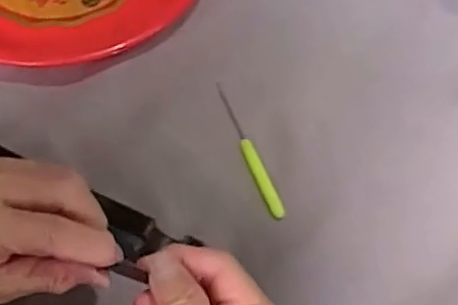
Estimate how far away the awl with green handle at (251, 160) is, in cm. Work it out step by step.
Endpoints: (217, 84), (282, 219)
Actual size ~ 10.6 cm
Apparent size = sqrt((282 - 217)**2 + (219 - 84)**2) = 150 px
Focal length ~ 660 px
Depth = focal length * actual size / apparent size = 660 * 10.6 / 150 = 46.6 cm
